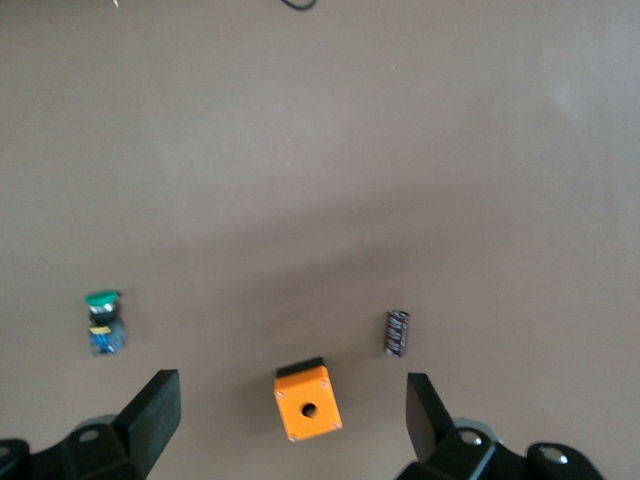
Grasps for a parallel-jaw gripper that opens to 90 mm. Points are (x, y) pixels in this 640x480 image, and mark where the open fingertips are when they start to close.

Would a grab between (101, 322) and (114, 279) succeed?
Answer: No

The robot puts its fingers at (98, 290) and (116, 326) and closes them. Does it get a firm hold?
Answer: No

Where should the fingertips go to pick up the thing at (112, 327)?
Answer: [[87, 328], [130, 299]]

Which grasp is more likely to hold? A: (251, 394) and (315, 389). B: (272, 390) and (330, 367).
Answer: B

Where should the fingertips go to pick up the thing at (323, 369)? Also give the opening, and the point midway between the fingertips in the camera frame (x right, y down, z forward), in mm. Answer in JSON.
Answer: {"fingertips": [[276, 406], [338, 388]], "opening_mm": 90, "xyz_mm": [-21, 220, 544]}

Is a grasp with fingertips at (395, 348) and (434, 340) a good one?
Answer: No

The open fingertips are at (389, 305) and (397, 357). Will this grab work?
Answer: Yes

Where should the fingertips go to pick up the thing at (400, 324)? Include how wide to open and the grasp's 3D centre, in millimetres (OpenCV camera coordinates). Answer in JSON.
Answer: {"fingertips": [[378, 330], [410, 331]], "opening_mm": 48, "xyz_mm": [106, 132, 570]}

